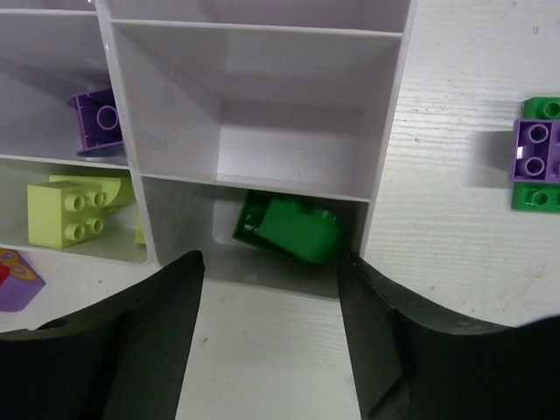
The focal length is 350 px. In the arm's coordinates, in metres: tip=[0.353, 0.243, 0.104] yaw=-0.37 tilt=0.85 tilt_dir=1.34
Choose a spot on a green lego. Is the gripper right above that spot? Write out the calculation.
Green lego: at (63, 207)
Spot straight below the gripper: (280, 248)
Gap right in the picture ~ -0.108 m
Gap up in the picture ~ 0.022 m
Picture right, in the arm's axes = (cos(yaw), sin(yaw)) = (cos(-0.37), sin(-0.37)) = (0.932, -0.362)
Picture up, in the arm's axes = (-sin(yaw), cos(yaw)) = (0.362, 0.932)
Move = gap right * picture right + gap up * picture up = -0.108 * (0.932, -0.362) + 0.022 * (0.362, 0.932) = (-0.093, 0.060) m
Goal = tip + move = (0.353, 0.243) + (-0.093, 0.060) = (0.260, 0.303) m
Distance to move = sqrt((-0.093)**2 + 0.060**2) = 0.111 m
Lined up (within 0.02 m)? 0.111 >= 0.02, so no
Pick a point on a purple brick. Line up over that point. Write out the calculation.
Purple brick: at (537, 136)
Spot straight below the gripper: (280, 248)
Gap right in the picture ~ 0.129 m
Gap up in the picture ~ 0.055 m
Picture right, in the arm's axes = (cos(yaw), sin(yaw)) = (cos(-0.37), sin(-0.37)) = (0.932, -0.362)
Picture up, in the arm's axes = (-sin(yaw), cos(yaw)) = (0.362, 0.932)
Move = gap right * picture right + gap up * picture up = 0.129 * (0.932, -0.362) + 0.055 * (0.362, 0.932) = (0.140, 0.005) m
Goal = tip + move = (0.353, 0.243) + (0.140, 0.005) = (0.493, 0.248) m
Distance to move = sqrt(0.140**2 + 0.005**2) = 0.140 m
Lined up before moving (within 0.02 m)? 0.140 >= 0.02, so no
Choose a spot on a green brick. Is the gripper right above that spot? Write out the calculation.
Green brick: at (537, 108)
Spot straight below the gripper: (280, 248)
Gap right in the picture ~ 0.137 m
Gap up in the picture ~ 0.072 m
Picture right, in the arm's axes = (cos(yaw), sin(yaw)) = (cos(-0.37), sin(-0.37)) = (0.932, -0.362)
Picture up, in the arm's axes = (-sin(yaw), cos(yaw)) = (0.362, 0.932)
Move = gap right * picture right + gap up * picture up = 0.137 * (0.932, -0.362) + 0.072 * (0.362, 0.932) = (0.154, 0.018) m
Goal = tip + move = (0.353, 0.243) + (0.154, 0.018) = (0.507, 0.261) m
Distance to move = sqrt(0.154**2 + 0.018**2) = 0.155 m
Lined up (within 0.02 m)? 0.155 >= 0.02, so no
